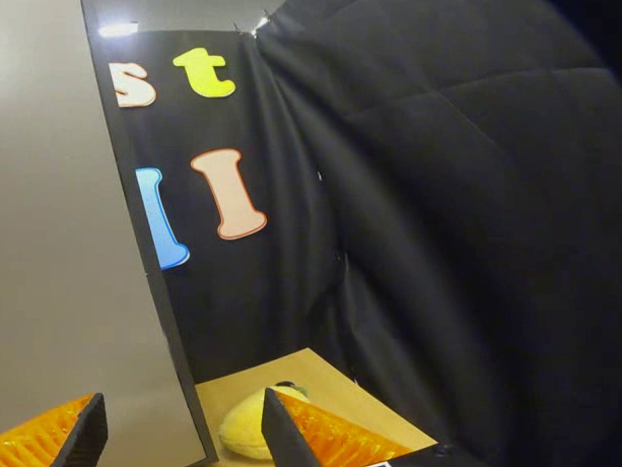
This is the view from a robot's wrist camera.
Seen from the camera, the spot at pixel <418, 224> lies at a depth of 86.5 centimeters.
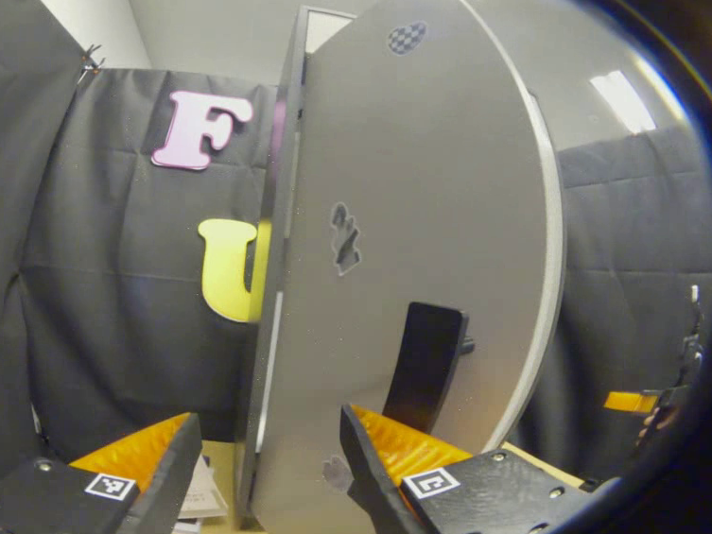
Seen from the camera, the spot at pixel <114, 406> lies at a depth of 53.5 centimeters.
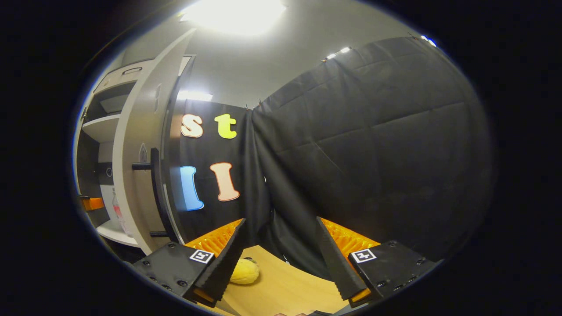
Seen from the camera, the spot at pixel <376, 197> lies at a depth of 51.2 centimeters.
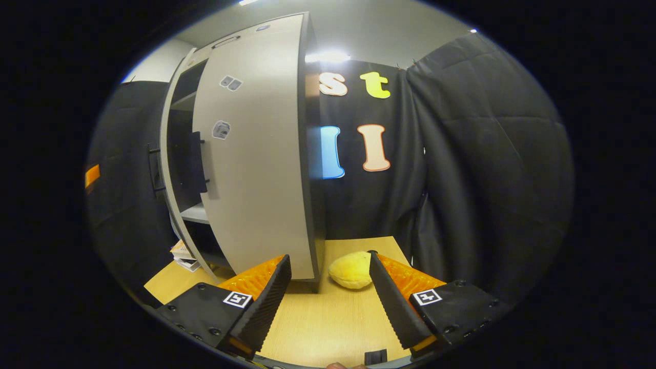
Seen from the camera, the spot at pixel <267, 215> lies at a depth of 34.6 centimeters.
